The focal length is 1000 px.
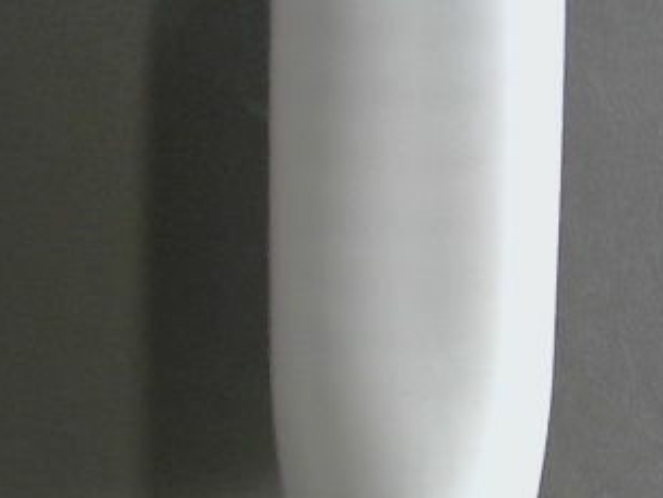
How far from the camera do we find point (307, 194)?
5.15 inches

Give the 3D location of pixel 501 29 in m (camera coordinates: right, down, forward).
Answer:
(0.022, -0.028, 0.131)

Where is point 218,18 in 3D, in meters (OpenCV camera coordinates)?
(-0.023, -0.046, 0.201)

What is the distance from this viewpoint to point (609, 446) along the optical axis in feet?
0.663

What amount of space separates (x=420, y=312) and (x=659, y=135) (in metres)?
0.100

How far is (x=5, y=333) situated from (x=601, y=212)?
12.2cm

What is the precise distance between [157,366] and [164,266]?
0.066ft

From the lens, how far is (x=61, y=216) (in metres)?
0.201

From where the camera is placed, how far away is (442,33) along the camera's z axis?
0.128 m

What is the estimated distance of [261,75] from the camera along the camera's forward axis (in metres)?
0.202

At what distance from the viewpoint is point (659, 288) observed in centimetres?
20.3

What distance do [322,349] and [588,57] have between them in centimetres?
10.5

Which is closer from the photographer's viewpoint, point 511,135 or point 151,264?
point 511,135

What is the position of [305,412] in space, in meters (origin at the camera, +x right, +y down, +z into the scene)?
(-0.003, 0.021, 0.128)

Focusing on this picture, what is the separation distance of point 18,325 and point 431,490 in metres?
0.109

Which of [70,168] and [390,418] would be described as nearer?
[390,418]

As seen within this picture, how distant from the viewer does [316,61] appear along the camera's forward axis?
0.132 meters

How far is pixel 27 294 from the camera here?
0.658ft

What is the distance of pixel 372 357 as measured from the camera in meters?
0.125

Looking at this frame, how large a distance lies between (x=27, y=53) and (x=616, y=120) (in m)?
0.118

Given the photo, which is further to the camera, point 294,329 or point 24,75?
point 24,75
